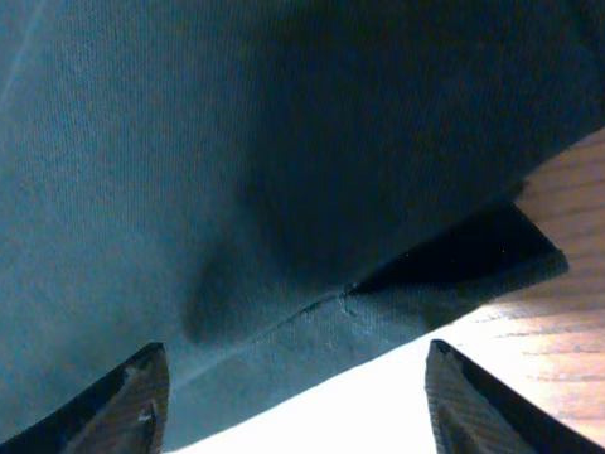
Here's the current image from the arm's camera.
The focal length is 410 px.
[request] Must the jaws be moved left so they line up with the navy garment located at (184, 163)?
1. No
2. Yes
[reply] 2
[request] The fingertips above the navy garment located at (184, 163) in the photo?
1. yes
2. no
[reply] 2
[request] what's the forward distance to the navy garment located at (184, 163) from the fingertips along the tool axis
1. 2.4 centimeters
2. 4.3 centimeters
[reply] 2
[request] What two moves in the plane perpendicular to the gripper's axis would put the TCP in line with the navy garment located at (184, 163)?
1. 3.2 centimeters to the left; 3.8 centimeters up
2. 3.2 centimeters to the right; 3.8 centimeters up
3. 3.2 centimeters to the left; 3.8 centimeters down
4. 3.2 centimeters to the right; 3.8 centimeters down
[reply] 1
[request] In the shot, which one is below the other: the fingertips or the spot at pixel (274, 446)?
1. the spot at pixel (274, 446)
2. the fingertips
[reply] 1
